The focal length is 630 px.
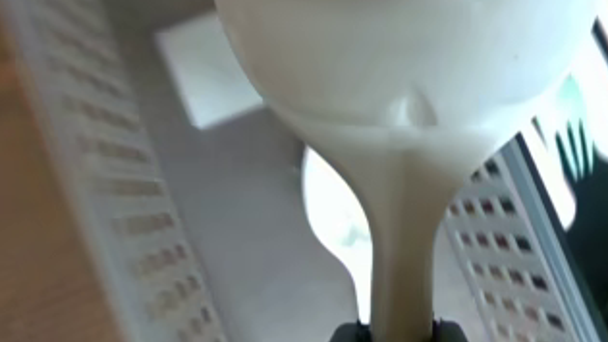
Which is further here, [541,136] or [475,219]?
[541,136]

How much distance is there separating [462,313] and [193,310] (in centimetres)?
11.4

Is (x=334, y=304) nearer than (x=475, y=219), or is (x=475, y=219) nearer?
(x=475, y=219)

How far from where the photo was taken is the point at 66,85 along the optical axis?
206 millimetres

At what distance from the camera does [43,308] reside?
0.892 feet

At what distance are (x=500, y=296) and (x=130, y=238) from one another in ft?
0.449

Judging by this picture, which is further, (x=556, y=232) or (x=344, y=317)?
(x=344, y=317)

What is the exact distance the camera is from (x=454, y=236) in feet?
0.888

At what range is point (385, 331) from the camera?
0.087 meters

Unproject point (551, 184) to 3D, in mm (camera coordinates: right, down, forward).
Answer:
(111, 6, 271)

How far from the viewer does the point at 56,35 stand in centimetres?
21.7

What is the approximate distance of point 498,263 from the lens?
0.744ft

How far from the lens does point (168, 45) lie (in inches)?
10.91

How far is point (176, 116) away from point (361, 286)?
0.107m

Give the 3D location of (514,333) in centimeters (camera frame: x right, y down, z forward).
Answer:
(8.2, 6.3, 23.8)

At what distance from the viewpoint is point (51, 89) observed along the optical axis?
0.632 feet

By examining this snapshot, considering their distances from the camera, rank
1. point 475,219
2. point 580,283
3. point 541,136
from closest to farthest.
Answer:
point 580,283 < point 475,219 < point 541,136

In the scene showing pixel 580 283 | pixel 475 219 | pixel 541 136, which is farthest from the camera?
pixel 541 136

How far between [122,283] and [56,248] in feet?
0.311

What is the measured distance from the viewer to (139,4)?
27.8 cm

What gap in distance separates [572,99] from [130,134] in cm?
19.0

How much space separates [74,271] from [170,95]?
82 mm

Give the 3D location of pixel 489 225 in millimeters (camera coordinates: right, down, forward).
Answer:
(67, 20, 223)
